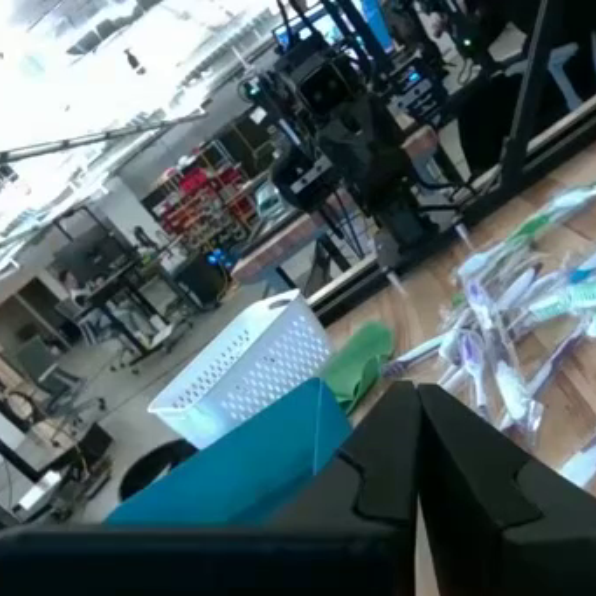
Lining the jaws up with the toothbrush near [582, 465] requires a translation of 0.104 metres right and 0.123 metres down.
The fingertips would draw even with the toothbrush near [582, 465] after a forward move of 0.165 metres.
